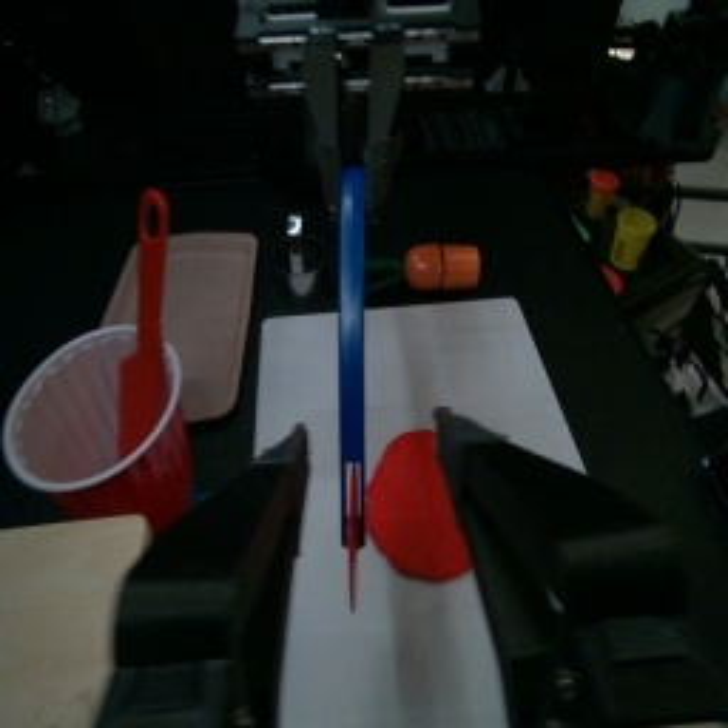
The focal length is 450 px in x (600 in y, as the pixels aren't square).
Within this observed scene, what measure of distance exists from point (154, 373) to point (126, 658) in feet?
0.843

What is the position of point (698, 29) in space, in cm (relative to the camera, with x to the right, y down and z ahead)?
(45.9, -35.2, 61.1)

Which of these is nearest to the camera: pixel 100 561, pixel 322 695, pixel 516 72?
pixel 100 561

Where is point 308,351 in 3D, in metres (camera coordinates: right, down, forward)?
(-0.056, -0.014, 0.443)

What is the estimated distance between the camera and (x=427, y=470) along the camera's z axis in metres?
0.356

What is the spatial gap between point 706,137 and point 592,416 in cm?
48.6

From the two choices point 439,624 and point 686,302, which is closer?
point 439,624

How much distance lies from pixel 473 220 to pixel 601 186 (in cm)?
49.3

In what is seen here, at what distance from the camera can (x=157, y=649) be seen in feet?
0.227

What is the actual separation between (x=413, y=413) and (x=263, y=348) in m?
0.158

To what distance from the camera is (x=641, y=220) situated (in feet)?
2.650

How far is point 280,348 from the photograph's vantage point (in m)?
0.445

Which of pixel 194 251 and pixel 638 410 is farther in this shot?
pixel 194 251

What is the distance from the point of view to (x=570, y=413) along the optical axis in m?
0.405

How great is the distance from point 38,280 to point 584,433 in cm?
59.3

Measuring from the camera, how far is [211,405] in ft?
1.324

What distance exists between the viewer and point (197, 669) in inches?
2.74

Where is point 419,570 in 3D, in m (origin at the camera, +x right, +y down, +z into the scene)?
(0.038, 0.106, 0.314)

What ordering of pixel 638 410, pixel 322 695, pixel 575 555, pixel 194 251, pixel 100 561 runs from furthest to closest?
pixel 194 251 > pixel 638 410 > pixel 322 695 > pixel 100 561 > pixel 575 555

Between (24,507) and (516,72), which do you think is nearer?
(24,507)

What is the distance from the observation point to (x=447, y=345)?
1.471 ft

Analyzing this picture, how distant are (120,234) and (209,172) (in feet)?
0.441

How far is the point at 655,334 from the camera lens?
0.894m
